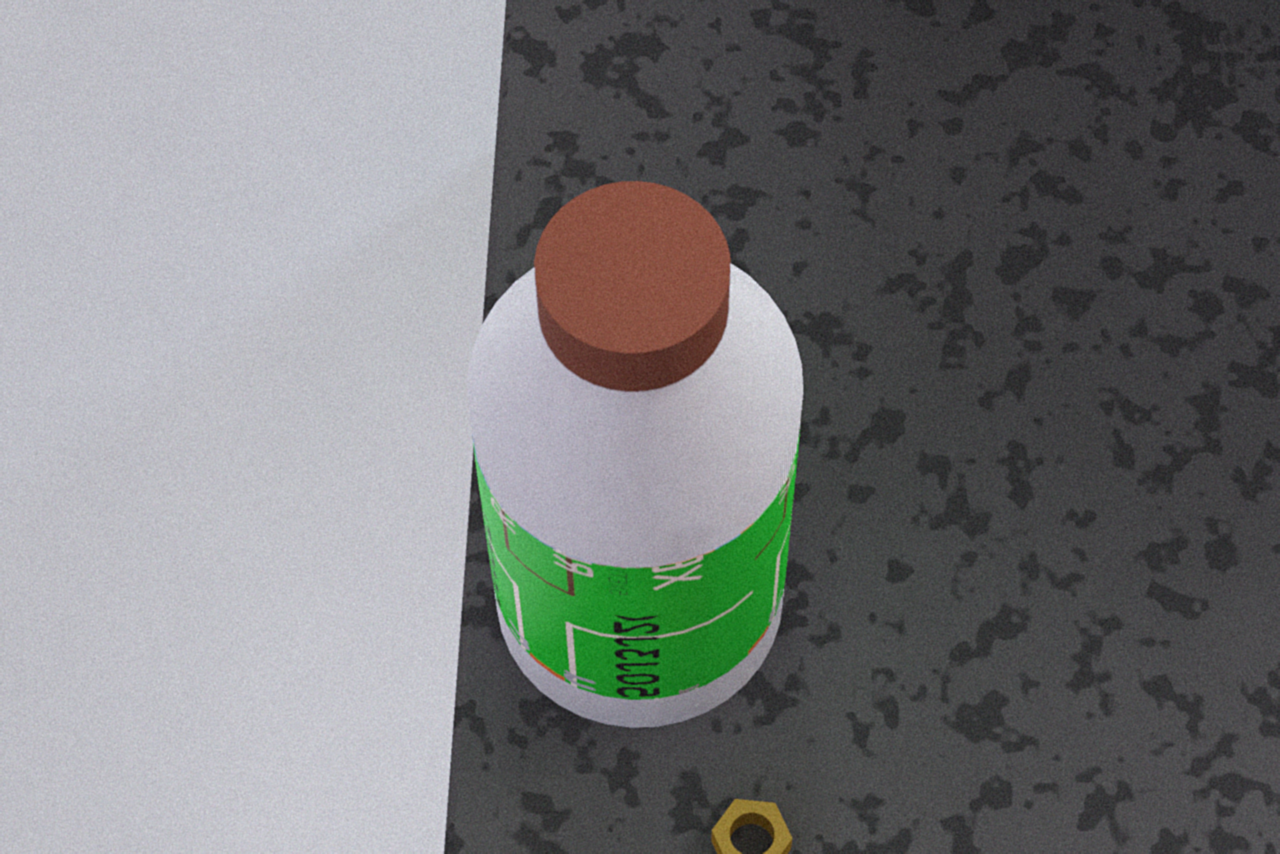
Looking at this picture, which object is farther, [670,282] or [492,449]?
[492,449]

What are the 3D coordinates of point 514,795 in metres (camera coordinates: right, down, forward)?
(-0.023, 0.069, 0.527)

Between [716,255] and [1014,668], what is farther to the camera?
[1014,668]

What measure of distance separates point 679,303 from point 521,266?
0.506 feet

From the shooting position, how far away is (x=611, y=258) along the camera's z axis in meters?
0.430

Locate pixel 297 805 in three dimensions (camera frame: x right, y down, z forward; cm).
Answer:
(-16.7, 18.5, 137.5)

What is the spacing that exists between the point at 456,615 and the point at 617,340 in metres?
1.005

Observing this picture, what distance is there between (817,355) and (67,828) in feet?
2.916

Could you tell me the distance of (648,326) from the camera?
42.4 cm

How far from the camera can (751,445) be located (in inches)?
17.79

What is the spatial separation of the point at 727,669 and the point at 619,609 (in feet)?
0.151

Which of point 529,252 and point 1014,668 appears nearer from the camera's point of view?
point 1014,668

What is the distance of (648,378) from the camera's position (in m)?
0.430

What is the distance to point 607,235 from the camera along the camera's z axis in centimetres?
43.1

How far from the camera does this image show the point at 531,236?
22.82 inches

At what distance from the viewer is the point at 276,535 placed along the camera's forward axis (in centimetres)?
143.9

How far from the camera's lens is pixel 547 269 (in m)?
0.429
